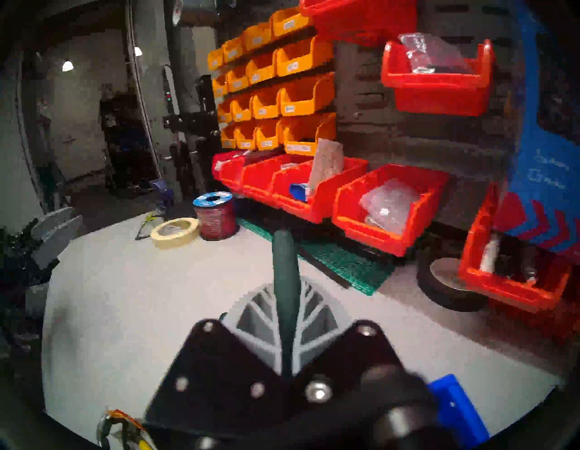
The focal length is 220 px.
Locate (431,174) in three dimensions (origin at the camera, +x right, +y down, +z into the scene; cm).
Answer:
(21.9, -7.2, 31.1)

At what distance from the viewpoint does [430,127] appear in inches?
12.60

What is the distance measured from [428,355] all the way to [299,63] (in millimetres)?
477

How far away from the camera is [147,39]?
1038 millimetres

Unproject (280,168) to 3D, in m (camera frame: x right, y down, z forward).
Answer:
(-0.014, -0.124, 0.499)

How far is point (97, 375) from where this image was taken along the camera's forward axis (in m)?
0.21

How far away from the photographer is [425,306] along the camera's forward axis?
28.5 cm

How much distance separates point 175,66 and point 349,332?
1586 mm

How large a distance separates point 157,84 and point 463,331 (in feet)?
5.09

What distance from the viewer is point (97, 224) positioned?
2.49 metres

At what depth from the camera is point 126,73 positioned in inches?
128.36

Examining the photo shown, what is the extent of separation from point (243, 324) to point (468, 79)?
244mm

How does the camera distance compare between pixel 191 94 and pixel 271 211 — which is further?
pixel 191 94

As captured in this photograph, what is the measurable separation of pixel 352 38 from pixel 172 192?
2.073 ft

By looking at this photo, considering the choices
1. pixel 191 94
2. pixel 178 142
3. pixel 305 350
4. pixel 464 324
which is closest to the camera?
pixel 305 350

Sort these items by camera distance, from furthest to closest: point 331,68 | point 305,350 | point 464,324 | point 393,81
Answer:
point 331,68 > point 464,324 > point 393,81 > point 305,350

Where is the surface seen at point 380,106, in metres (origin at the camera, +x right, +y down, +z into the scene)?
(0.167, -0.205, 0.367)

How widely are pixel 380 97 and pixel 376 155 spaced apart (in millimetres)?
104

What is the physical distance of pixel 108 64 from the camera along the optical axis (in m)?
3.01

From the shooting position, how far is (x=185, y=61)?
3.453ft

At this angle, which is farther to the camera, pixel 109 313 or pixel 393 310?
pixel 109 313

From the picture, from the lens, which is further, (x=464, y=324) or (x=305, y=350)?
(x=464, y=324)

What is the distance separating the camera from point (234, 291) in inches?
13.75
